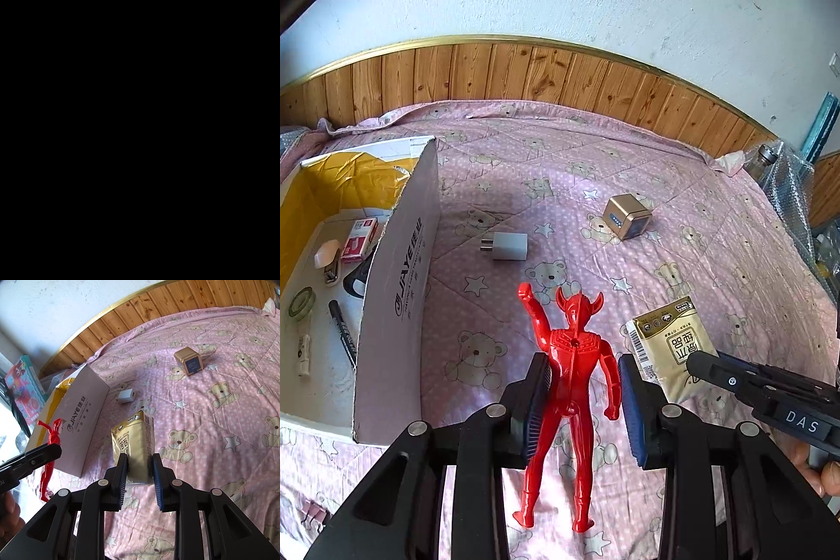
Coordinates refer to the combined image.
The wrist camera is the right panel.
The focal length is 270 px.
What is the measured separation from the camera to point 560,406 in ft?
0.348

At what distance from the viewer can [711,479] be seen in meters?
0.043

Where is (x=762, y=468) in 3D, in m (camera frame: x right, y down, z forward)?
(0.052, 0.049, 0.040)

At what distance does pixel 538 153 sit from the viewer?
49.3 cm

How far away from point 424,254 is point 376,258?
0.115 meters

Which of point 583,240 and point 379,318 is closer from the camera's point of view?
point 379,318

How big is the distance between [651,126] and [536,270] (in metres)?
0.596

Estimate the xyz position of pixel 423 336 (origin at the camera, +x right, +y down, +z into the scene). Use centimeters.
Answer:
(-14.2, 5.6, 24.2)

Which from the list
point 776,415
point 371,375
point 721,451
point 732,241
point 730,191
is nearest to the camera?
point 721,451

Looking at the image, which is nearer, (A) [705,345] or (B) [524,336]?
(A) [705,345]

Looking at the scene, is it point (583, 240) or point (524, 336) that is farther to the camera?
point (583, 240)

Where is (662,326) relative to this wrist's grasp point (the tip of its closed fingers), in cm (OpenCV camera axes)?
(6.2, -0.7, 5.0)

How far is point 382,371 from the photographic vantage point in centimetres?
13.4

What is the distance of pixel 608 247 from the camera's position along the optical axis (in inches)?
14.47

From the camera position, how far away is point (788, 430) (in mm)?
79

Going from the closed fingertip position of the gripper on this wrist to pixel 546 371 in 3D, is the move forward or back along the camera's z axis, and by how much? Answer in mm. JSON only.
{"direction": "back", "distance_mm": 22}

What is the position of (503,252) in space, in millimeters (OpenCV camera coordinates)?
(-67, -33, 309)

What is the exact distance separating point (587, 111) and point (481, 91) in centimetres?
27.3

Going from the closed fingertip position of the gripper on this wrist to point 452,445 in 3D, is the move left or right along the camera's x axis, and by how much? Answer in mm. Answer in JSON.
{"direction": "left", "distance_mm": 46}

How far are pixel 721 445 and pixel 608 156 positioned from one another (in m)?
0.592

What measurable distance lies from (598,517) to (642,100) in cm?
81.7

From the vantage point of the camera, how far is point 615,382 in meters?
0.114

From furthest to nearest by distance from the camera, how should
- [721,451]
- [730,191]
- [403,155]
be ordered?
[730,191] → [403,155] → [721,451]

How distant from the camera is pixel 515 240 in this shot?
31.5cm

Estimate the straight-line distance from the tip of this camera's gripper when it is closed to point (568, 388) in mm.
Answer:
23

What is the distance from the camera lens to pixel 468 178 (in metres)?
0.400

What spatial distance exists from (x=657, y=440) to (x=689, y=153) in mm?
844
